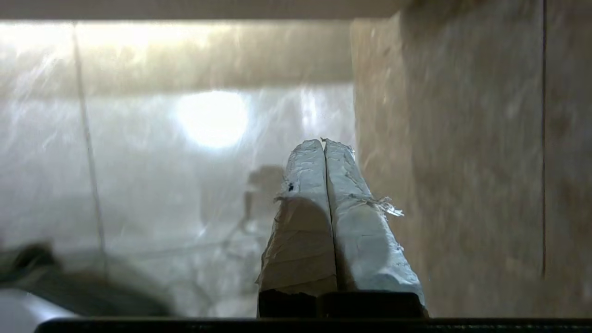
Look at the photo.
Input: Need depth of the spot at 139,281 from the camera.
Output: 0.613 m.
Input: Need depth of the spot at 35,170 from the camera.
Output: 0.557 m.
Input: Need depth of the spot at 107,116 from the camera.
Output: 0.577 m.
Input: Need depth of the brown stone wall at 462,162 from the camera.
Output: 0.376 m.
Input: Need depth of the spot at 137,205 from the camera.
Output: 0.599 m.
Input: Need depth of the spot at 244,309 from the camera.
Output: 0.676 m.
